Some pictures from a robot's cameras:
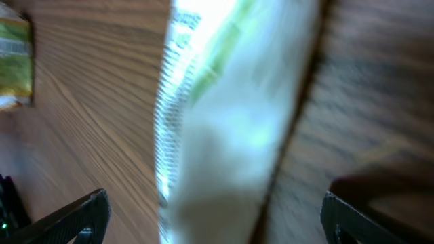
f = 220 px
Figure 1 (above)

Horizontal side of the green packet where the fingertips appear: right
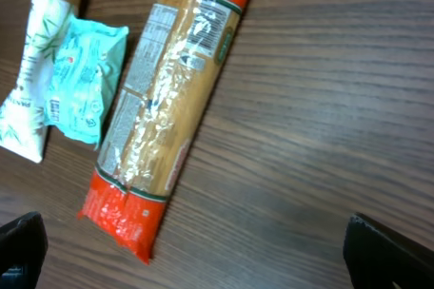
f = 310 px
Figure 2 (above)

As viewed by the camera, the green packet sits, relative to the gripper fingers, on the left.
